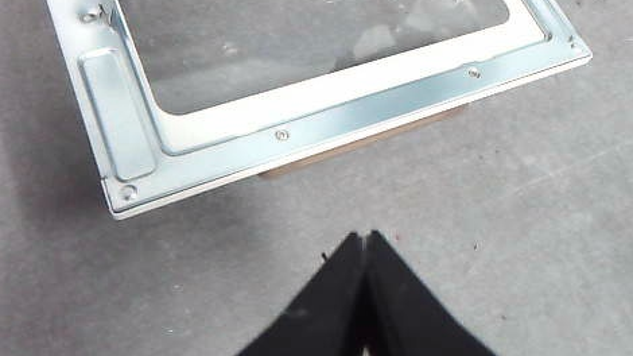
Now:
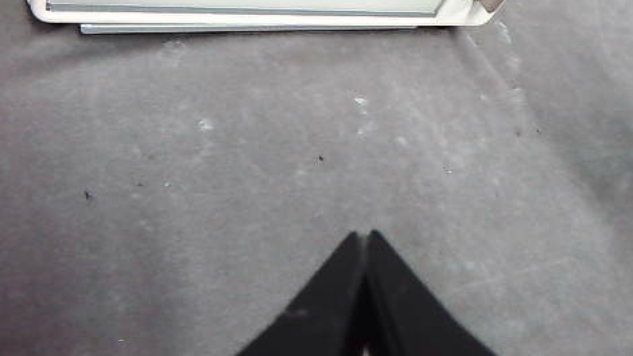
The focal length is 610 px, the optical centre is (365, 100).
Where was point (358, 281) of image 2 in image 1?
on the gripper
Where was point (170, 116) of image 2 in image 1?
[191, 46]
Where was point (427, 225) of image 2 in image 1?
[480, 124]
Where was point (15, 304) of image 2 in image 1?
[68, 266]
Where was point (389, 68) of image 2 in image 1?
out of view
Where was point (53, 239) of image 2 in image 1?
[93, 196]
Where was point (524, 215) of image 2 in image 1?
[588, 95]
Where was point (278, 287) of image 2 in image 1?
[326, 213]
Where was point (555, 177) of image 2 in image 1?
[623, 46]
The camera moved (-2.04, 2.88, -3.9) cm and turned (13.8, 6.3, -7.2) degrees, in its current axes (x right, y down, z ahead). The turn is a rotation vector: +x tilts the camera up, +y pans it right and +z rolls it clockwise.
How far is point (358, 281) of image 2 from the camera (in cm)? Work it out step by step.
Same point in image 1: it moves with the camera, so can't triangulate
Estimated depth ≈ 10.1 cm
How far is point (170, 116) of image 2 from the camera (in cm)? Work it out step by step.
Same point in image 1: (191, 46)
Lens distortion: small
Without the rotation = (191, 46) rotated by (-13.8, -6.3, 7.2) degrees = (114, 167)
Disparity in x = 114 - 170 = -56 px
Pixels from centre = 114 - 365 = -251 px
Depth = (focal length × move right - pixels from centre × move ahead) / disparity = (610 × (-2.04) - (-251) × (-3.9)) / (-56) = (-1244.4 - 978.9) / (-56) = -2223.3 / (-56) = 39.7 cm
